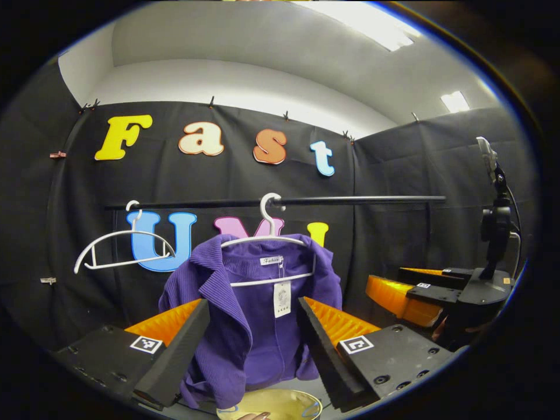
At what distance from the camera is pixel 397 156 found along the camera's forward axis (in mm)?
985

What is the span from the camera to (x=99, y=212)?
551 mm

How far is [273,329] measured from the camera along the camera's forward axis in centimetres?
35.4

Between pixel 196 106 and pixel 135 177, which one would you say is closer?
pixel 135 177

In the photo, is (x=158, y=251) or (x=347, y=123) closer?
(x=158, y=251)

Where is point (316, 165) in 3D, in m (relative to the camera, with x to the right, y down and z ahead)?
(0.228, -0.308, 1.100)

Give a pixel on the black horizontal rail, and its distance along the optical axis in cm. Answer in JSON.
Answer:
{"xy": [347, 200], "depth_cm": 34.0}

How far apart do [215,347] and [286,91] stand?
7.027ft

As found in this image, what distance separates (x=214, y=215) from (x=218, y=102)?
858 millimetres

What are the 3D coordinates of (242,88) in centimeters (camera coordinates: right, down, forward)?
(-30.0, -130.7, 138.5)

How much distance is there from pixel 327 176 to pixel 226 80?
145.8cm

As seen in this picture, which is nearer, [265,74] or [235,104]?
[235,104]

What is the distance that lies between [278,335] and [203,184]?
0.743 meters

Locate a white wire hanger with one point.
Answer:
(269,237)

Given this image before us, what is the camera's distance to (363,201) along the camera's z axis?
1.093ft

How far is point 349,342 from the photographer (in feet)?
0.214

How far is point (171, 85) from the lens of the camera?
1105mm

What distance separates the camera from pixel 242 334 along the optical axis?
225 millimetres

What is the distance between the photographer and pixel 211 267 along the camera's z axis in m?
0.240
